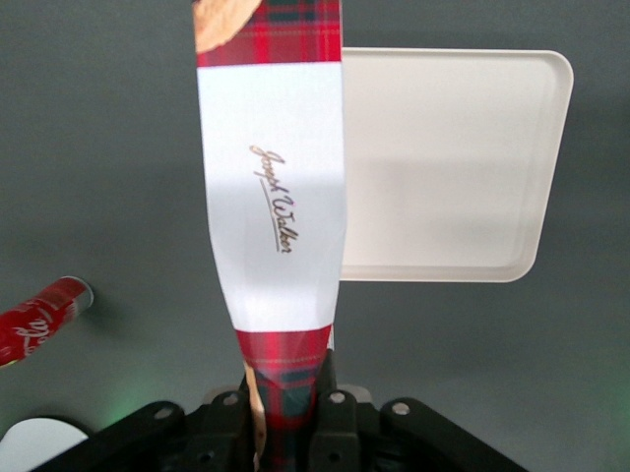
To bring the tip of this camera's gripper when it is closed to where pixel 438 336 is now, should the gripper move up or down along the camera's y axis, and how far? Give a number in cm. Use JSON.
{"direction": "down", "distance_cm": 8.1}

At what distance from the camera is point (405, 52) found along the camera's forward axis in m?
0.41

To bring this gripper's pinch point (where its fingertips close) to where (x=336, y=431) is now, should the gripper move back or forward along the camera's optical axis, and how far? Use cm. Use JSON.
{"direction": "back", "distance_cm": 6.9}

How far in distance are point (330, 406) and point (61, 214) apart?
0.49m

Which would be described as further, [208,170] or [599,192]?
[599,192]

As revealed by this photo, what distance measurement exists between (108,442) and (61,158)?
1.509 feet

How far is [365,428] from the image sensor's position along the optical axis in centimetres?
10.7

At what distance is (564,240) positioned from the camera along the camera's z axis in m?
0.48

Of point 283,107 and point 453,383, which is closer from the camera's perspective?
point 283,107

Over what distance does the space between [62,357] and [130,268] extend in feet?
0.60

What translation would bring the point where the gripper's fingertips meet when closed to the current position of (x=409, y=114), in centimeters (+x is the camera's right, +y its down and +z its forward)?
(11.7, -19.8, 27.3)

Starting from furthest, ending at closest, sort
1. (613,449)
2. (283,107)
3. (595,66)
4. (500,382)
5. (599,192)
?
(613,449)
(500,382)
(599,192)
(595,66)
(283,107)

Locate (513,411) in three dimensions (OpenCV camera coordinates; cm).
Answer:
(29.4, 25.7, 57.2)

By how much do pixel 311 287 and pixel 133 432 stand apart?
6.1 centimetres

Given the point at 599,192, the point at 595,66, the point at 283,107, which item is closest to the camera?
the point at 283,107

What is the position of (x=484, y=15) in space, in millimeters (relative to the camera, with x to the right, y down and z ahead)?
(176, -238, 399)

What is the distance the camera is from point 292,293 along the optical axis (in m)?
0.11

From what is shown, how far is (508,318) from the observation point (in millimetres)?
519

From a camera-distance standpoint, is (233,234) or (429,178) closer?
(233,234)

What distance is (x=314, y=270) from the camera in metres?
0.11

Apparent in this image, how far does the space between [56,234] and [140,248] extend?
106 mm

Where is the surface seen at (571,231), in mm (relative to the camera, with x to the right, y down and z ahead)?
(319, -12, 477)

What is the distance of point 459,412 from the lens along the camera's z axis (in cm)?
57.3

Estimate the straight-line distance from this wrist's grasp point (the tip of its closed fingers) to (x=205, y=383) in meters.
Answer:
0.46

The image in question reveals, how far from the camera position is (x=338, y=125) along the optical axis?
10.6cm

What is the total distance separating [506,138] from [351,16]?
0.22 metres

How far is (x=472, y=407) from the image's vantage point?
1.870ft
